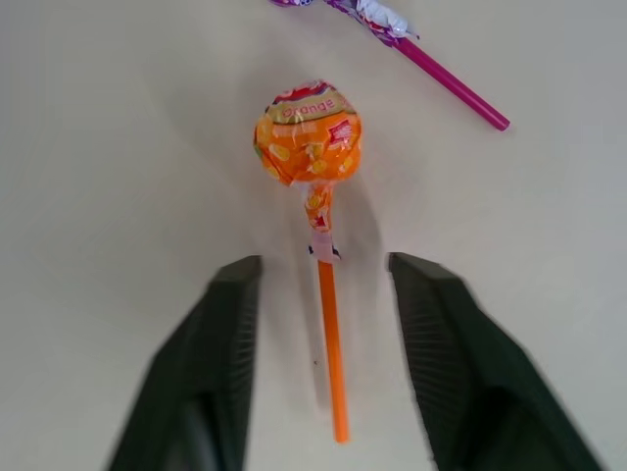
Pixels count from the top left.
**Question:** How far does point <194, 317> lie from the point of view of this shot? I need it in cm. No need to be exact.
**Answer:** 7 centimeters

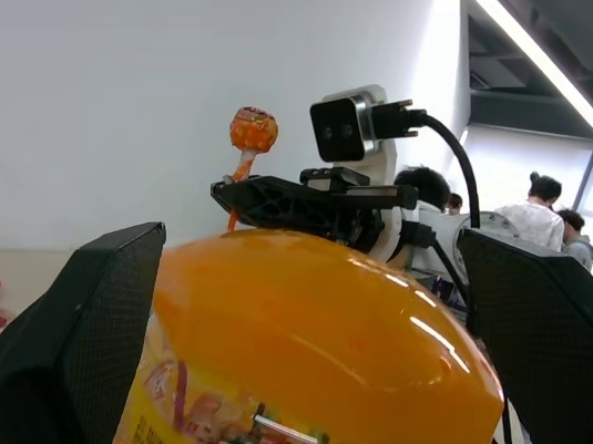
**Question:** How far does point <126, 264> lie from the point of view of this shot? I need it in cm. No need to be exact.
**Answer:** 8 centimeters

